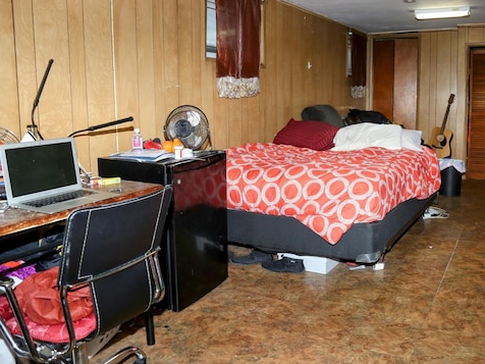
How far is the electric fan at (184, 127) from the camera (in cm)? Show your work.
Opposite edges: (163, 128), (209, 128)
Real size ≈ 31.0 cm
Apparent size = 209 - 163 = 46 px
Focal length ≈ 480 px
Distance = focal length · real size / apparent size = 480 · 31.0 / 46 = 323.5 cm
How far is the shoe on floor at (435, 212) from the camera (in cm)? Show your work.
Opposite edges: (422, 215), (449, 214)
Real size ≈ 26.9 cm
Apparent size = √((449 - 422)² + (215 - 214)²) = 27 px
Distance = focal length · real size / apparent size = 480 · 26.9 / 27 = 478.2 cm
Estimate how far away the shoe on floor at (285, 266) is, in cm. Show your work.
Opposite edges: (261, 263), (304, 266)
Real size ≈ 30.7 cm
Apparent size = √((304 - 261)² + (266 - 263)²) = 43 px
Distance = focal length · real size / apparent size = 480 · 30.7 / 43 = 342.7 cm
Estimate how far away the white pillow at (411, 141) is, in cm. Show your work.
Opposite edges: (411, 129), (411, 150)
Real size ≈ 20.4 cm
Apparent size = 150 - 129 = 21 px
Distance = focal length · real size / apparent size = 480 · 20.4 / 21 = 466.3 cm
